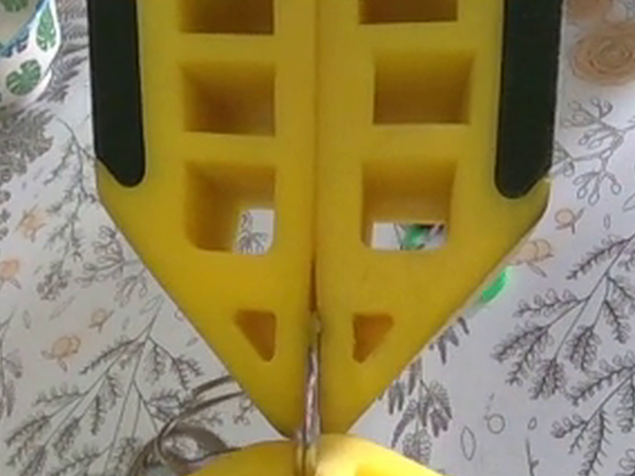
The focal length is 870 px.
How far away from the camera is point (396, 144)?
92mm

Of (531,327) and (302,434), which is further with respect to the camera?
(531,327)

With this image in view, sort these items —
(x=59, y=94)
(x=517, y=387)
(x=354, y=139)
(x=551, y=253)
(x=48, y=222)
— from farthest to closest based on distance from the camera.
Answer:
1. (x=59, y=94)
2. (x=48, y=222)
3. (x=551, y=253)
4. (x=517, y=387)
5. (x=354, y=139)

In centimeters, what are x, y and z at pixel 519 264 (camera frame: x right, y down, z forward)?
(7.5, 1.0, 32.7)

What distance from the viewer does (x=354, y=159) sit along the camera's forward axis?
0.304ft

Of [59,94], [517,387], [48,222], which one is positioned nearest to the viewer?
[517,387]

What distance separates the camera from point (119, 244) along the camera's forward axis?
410mm

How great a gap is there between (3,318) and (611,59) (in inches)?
11.73

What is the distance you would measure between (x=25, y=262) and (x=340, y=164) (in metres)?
0.363

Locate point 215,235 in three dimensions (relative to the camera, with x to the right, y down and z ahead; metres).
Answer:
(-0.012, 0.000, 0.103)

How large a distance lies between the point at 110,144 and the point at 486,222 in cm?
4.2

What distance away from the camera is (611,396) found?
0.940 ft

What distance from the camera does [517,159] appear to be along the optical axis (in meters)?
0.091

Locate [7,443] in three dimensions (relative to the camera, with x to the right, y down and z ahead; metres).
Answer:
(-0.128, 0.084, 0.362)

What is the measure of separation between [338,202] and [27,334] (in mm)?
333

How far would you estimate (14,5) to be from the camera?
530 mm

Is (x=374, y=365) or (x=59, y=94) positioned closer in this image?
(x=374, y=365)

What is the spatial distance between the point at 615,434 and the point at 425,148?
0.216m

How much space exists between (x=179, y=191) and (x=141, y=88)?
1.2 centimetres

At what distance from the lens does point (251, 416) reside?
1.081ft

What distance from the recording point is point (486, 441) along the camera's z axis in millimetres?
293

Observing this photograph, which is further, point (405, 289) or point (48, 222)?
point (48, 222)

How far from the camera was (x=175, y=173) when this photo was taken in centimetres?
9.5
